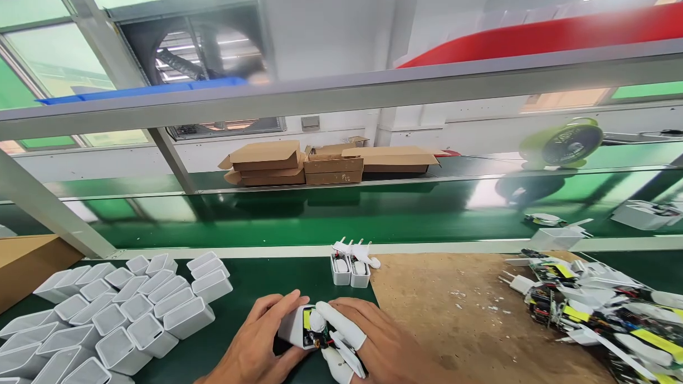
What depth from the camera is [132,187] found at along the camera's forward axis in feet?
4.853

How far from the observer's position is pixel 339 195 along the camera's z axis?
0.946 meters

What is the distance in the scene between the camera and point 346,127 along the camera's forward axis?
2006 mm

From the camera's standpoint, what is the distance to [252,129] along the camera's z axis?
1.986m

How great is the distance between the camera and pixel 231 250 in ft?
1.232

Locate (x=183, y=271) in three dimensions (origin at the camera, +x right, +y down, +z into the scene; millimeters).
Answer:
(-375, 256, 373)

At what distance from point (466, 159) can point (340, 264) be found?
119.1 cm

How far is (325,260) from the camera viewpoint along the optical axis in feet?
1.337

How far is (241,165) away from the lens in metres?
0.705

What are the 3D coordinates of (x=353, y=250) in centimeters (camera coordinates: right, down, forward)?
(2.1, 15.0, 38.2)

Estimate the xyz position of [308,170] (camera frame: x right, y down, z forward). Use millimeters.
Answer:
(-146, -127, 796)

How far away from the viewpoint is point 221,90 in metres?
0.238

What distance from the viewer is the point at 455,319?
1.154 ft

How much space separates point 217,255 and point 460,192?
2.696 m

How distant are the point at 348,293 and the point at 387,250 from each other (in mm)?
152
